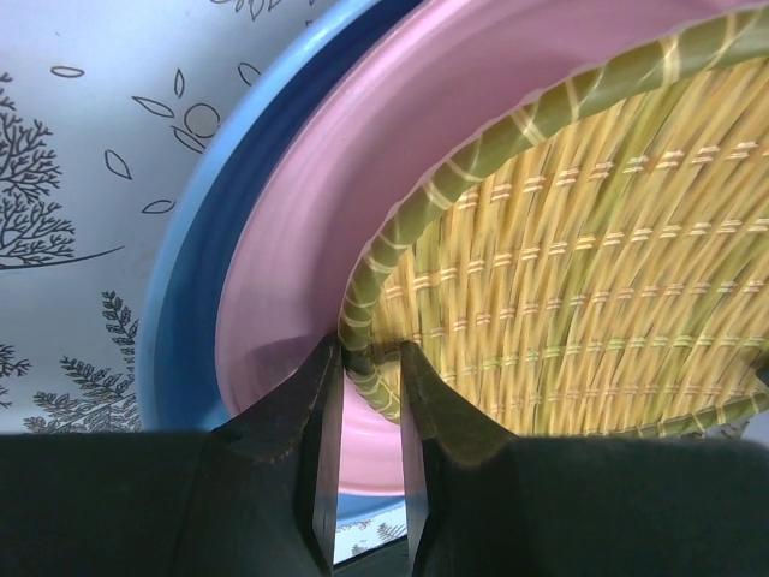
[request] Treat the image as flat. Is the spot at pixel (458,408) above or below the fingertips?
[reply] Below.
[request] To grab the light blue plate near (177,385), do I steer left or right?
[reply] Left.
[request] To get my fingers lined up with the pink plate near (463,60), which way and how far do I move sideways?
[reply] Right by 0.021 meters.
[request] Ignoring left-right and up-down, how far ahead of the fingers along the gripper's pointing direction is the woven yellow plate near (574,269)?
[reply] Around 0.020 meters.
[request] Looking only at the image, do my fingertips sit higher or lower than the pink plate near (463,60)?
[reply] Lower.
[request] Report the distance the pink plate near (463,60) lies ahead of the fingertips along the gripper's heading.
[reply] Around 0.023 meters.
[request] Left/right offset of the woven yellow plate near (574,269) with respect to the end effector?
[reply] Right by 0.065 meters.
